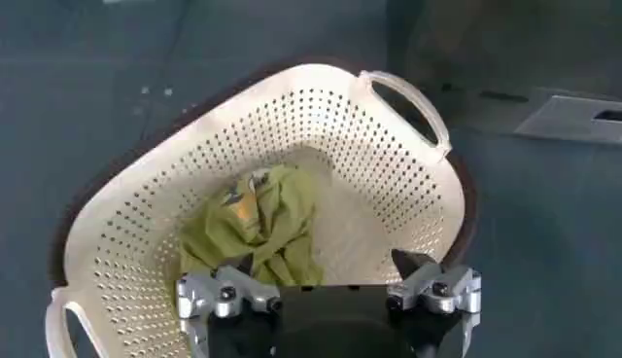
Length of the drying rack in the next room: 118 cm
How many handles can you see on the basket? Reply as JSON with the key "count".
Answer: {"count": 2}
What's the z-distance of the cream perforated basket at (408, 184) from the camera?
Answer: Maybe 398 mm.
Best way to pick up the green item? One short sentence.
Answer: Pinch a raised fold of the fabric and lift it slowly so it doesn't snag on the holes.
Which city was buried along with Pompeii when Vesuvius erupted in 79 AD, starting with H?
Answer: Herculaneum
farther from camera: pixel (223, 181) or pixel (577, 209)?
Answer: My answer is pixel (577, 209).
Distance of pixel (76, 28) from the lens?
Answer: I'd say 716 mm.
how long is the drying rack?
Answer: 118 cm
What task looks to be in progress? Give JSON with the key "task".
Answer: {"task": "handling laundry, likely picking a cloth item out of a basket or placing it in"}
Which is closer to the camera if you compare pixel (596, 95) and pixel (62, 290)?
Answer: That would be pixel (62, 290).
